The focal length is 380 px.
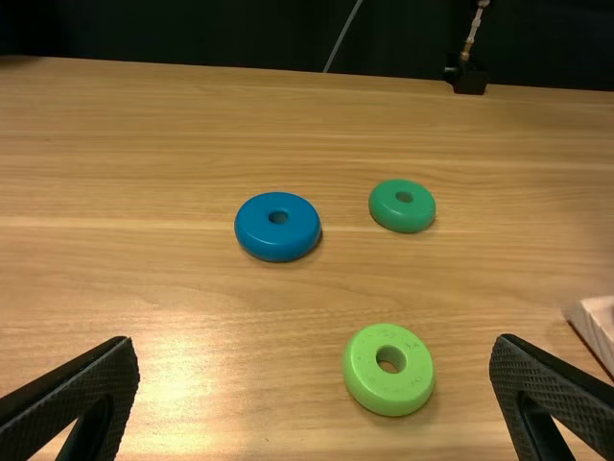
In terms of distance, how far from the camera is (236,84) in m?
0.51

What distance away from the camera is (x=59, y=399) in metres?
0.06

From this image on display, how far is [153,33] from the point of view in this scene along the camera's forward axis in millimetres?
535

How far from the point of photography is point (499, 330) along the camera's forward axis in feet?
0.83

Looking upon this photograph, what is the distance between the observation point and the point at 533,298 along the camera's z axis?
277 millimetres

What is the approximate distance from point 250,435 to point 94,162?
295mm

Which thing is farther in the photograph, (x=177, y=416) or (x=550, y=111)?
(x=550, y=111)

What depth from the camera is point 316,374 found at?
8.69 inches

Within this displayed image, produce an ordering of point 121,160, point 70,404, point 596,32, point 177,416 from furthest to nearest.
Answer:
1. point 596,32
2. point 121,160
3. point 177,416
4. point 70,404

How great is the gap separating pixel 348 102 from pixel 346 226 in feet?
0.82

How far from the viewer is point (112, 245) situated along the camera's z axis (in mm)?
282

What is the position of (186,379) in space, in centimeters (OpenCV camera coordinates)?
(-7.0, 8.6, 21.2)

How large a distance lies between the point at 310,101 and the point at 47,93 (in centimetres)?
32.4

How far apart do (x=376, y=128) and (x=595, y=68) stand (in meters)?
0.55

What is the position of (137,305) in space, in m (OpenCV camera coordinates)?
(-0.113, 0.051, 0.245)

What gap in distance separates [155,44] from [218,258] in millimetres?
423

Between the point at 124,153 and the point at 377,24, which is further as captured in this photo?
the point at 377,24

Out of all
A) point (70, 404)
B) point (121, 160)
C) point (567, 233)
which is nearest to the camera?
point (70, 404)

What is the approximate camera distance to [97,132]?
1.309ft

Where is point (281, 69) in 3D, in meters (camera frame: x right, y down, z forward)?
(-0.045, -0.248, 0.583)

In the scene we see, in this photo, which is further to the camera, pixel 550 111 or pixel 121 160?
pixel 550 111

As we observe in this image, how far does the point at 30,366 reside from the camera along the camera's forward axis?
21.0 cm
